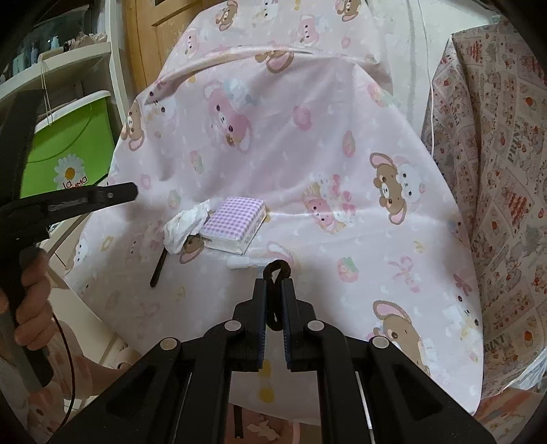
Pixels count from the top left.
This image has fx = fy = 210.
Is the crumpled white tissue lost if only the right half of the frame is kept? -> Yes.
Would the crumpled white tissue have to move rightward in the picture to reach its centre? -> Yes.
